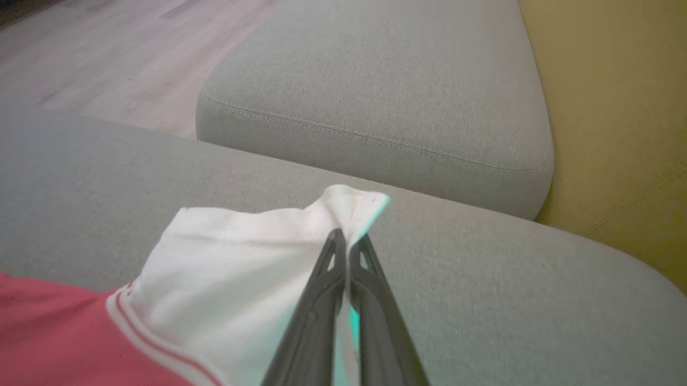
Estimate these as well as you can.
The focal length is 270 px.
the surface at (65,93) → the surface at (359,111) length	136.4 cm
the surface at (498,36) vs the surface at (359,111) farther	the surface at (498,36)
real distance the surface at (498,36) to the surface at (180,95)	106.0 cm
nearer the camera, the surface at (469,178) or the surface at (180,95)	the surface at (469,178)
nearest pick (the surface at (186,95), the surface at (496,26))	the surface at (496,26)
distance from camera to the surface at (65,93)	101.0 cm
